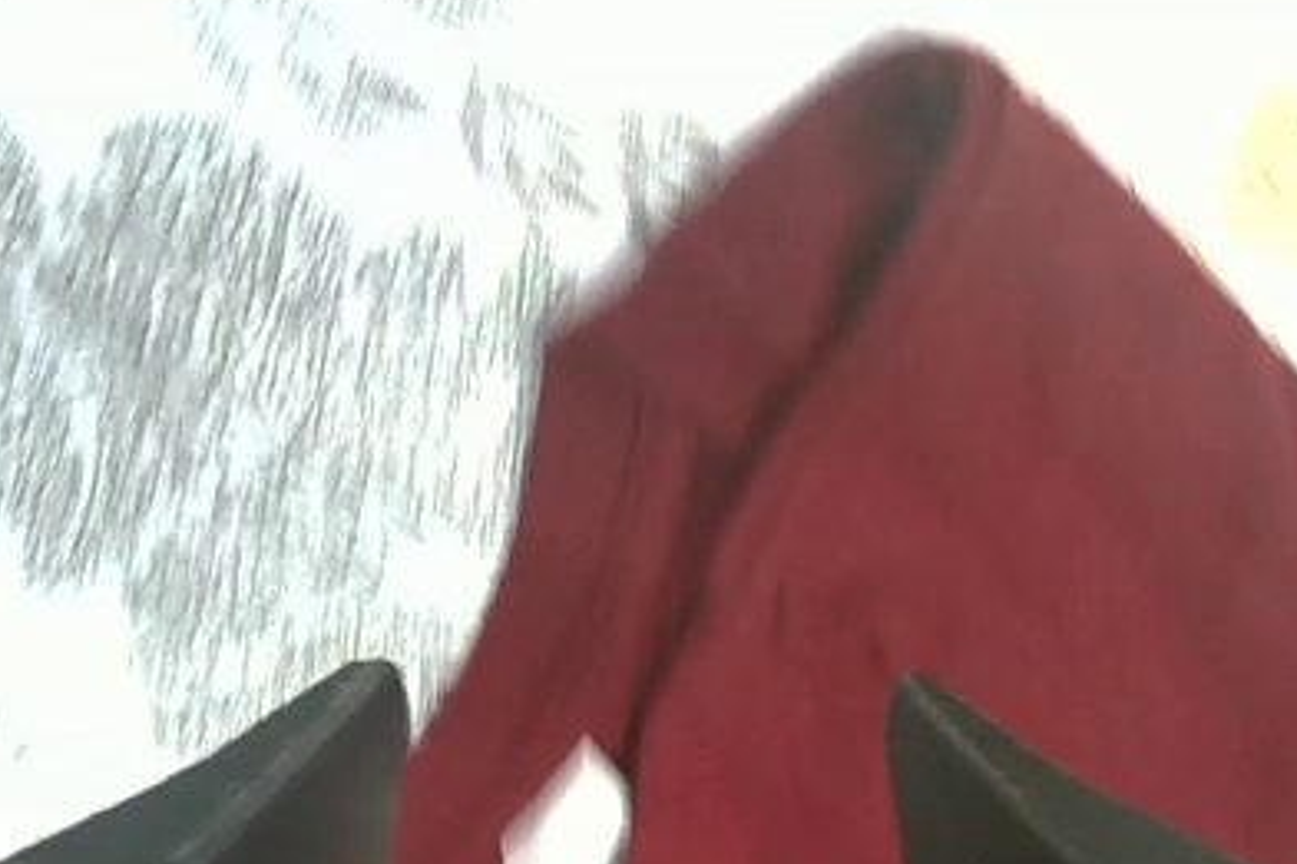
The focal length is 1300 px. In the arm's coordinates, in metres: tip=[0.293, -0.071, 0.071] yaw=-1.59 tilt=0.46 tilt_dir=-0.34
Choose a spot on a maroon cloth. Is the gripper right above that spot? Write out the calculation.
Maroon cloth: at (918, 408)
Spot straight below the gripper: (579, 499)
Offset right in the image ≈ 0.053 m
Offset up in the image ≈ 0.013 m
Image right, in the arm's axes = (cos(yaw), sin(yaw)) = (cos(-1.59), sin(-1.59)) = (-0.019, -1.000)
Image up, in the arm's axes = (-sin(yaw), cos(yaw)) = (1.000, -0.019)
Move = offset right · image right + offset up · image up = 0.053 · (-0.019, -1.000) + 0.013 · (1.000, -0.019) = (0.012, -0.053) m
Target = tip + move = (0.293, -0.071) + (0.012, -0.053) = (0.305, -0.124) m
Distance to move = √(0.012² + (-0.053)²) = 0.054 m
Lined up (within 0.02 m)? 0.054 ≥ 0.02, so no
